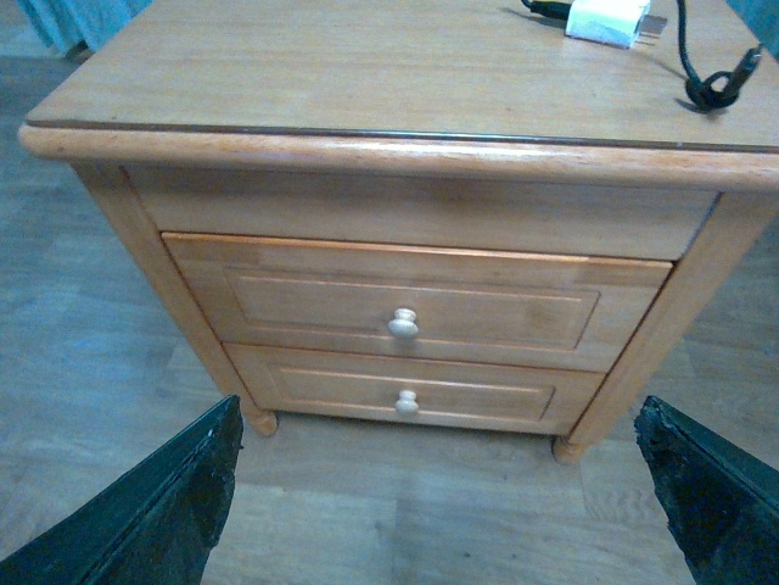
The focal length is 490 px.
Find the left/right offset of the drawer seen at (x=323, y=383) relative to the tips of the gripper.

My estimate is 8.1 cm to the left.

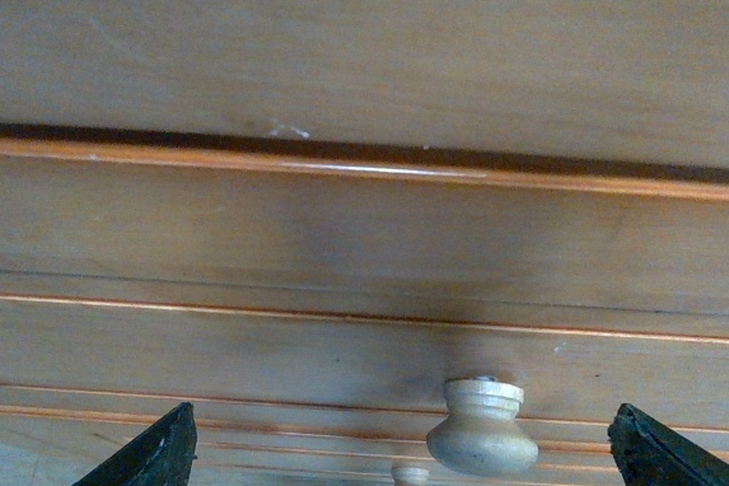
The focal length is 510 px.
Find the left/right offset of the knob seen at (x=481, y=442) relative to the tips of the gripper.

My estimate is 1.8 cm to the right.

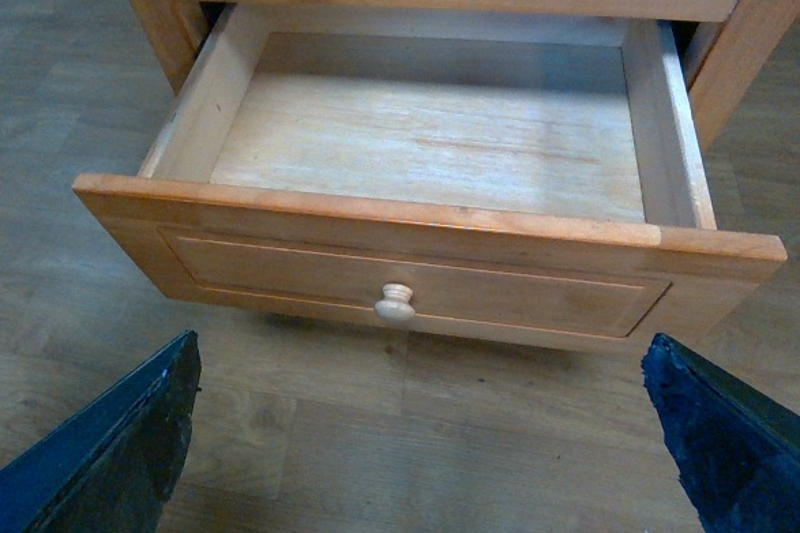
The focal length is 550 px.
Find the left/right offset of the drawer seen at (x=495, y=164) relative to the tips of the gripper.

My estimate is 9.2 cm to the right.

